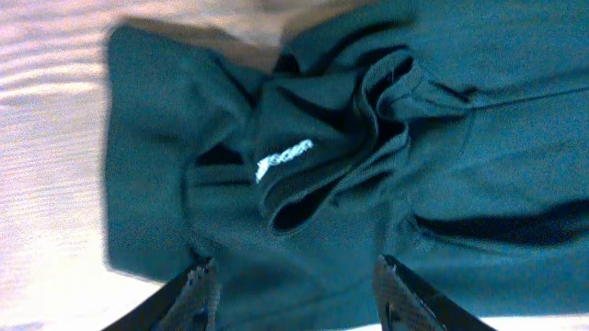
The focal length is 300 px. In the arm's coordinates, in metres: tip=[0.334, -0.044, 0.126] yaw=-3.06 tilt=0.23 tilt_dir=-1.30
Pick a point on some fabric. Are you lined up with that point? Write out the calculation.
Fabric: at (398, 148)
Going straight down, the gripper lands at: (301, 198)
Error right in the picture ≈ 0.055 m
Error up in the picture ≈ 0.026 m
Picture right, in the arm's axes = (cos(yaw), sin(yaw)) = (cos(-3.06), sin(-3.06)) = (-0.997, -0.082)
Picture up, in the arm's axes = (-sin(yaw), cos(yaw)) = (0.082, -0.997)
Move = error right · picture right + error up · picture up = 0.055 · (-0.997, -0.082) + 0.026 · (0.082, -0.997) = (-0.053, -0.030) m
New position = tip + move = (0.334, -0.044) + (-0.053, -0.030) = (0.281, -0.074) m
Distance to move = √((-0.053)² + (-0.030)²) = 0.061 m
Lined up (within 0.02 m)? 0.061 ≥ 0.02, so no
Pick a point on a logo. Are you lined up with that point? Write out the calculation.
Logo: at (272, 160)
Going straight down, the gripper lands at: (301, 198)
Error right in the picture ≈ -0.017 m
Error up in the picture ≈ 0.017 m
Picture right, in the arm's axes = (cos(yaw), sin(yaw)) = (cos(-3.06), sin(-3.06)) = (-0.997, -0.082)
Picture up, in the arm's axes = (-sin(yaw), cos(yaw)) = (0.082, -0.997)
Move = error right · picture right + error up · picture up = -0.017 · (-0.997, -0.082) + 0.017 · (0.082, -0.997) = (0.018, -0.016) m
New position = tip + move = (0.334, -0.044) + (0.018, -0.016) = (0.352, -0.060) m
Distance to move = √(0.018² + (-0.016)²) = 0.024 m
Lined up (within 0.02 m)? 0.024 ≥ 0.02, so no
